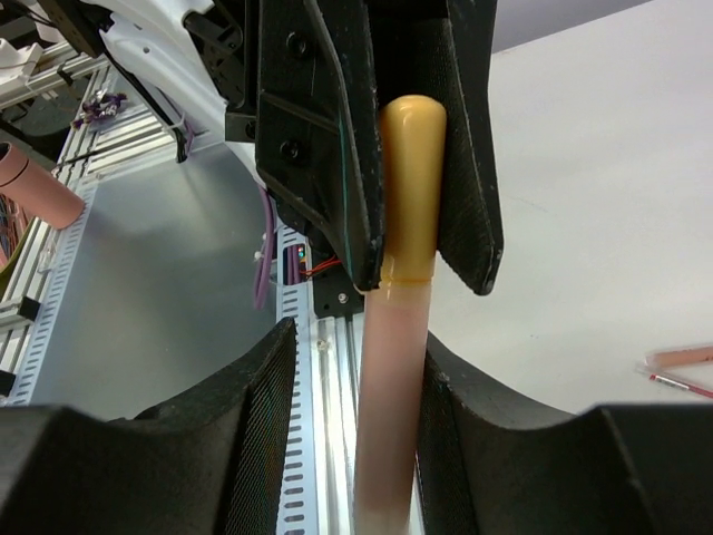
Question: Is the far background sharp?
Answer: No, the far background looks a bit soft and grainy.

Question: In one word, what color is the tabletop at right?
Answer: White

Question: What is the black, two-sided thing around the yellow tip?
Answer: A robot gripper

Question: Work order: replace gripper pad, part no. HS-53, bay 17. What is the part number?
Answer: HS-53

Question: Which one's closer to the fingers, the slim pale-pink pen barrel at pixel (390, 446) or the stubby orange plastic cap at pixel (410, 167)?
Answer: The slim pale-pink pen barrel.

